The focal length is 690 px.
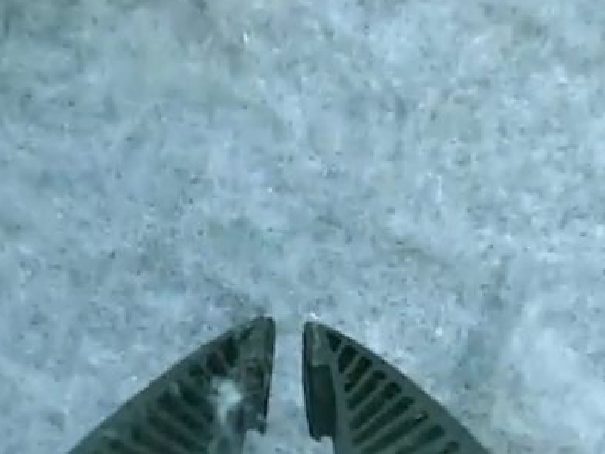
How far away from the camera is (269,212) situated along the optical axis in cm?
13.7

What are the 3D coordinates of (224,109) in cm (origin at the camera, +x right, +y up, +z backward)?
(-1.6, 2.4, -14.0)

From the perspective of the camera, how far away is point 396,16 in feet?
0.465

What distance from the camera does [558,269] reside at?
0.444ft

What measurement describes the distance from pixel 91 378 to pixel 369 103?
0.249 feet

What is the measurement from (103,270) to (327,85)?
2.26 inches

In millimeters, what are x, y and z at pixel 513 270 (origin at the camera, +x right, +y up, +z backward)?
(42, -9, -136)

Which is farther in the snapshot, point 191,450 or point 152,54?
point 152,54

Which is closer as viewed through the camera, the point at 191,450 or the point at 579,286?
the point at 191,450

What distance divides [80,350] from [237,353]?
37 mm

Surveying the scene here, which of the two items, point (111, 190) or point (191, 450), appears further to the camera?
point (111, 190)

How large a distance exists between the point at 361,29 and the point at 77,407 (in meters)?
0.092

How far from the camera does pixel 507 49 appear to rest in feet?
0.462

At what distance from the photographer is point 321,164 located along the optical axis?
0.454 feet

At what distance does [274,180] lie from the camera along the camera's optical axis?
0.138 metres

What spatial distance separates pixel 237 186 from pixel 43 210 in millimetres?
38

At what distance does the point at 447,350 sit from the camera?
0.134 meters

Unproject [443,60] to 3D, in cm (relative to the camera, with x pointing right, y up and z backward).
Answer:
(2.9, 3.4, -14.1)

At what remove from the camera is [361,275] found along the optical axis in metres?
0.136

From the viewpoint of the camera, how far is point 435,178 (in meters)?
0.138
